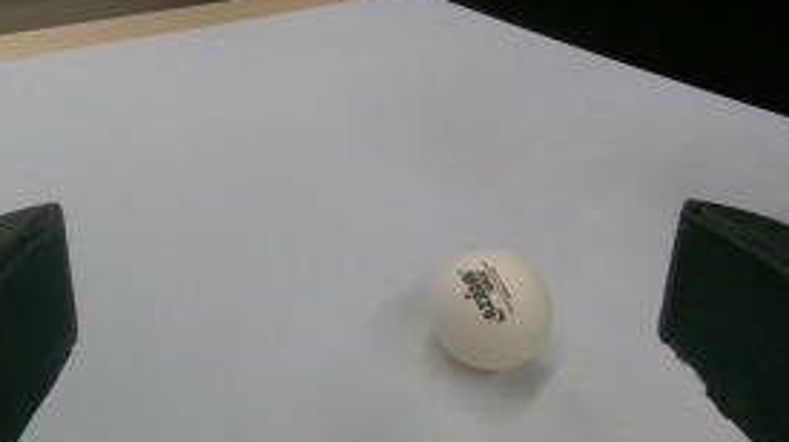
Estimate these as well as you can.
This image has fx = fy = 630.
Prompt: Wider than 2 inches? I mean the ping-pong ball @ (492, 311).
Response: no

